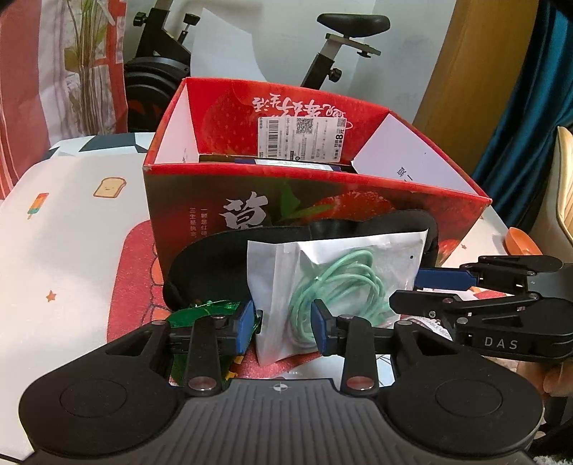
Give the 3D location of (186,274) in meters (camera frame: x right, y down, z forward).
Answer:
(-0.063, 0.022, 0.168)

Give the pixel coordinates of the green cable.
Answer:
[340,283]

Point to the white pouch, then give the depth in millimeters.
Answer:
(344,250), 155 millimeters

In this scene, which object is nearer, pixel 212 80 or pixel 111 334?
pixel 111 334

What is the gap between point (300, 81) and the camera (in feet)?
3.281

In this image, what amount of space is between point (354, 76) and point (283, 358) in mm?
1213

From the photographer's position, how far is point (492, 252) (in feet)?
1.192

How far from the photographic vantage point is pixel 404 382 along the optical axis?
0.054 metres

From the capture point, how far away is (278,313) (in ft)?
0.488

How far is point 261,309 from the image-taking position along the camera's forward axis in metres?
0.148

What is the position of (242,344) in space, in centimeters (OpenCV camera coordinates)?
(-1.5, 4.0, 9.8)

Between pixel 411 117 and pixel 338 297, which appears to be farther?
pixel 411 117

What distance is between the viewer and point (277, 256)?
13.9cm

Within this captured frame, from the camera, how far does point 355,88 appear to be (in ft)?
3.353

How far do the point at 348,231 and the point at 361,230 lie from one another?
0.036 ft

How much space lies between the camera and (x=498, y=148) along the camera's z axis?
0.665 metres

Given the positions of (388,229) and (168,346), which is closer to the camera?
(168,346)

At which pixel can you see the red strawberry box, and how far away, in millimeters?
[287, 174], 146 millimeters

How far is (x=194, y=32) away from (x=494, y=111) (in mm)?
985

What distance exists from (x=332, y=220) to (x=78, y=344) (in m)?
0.219
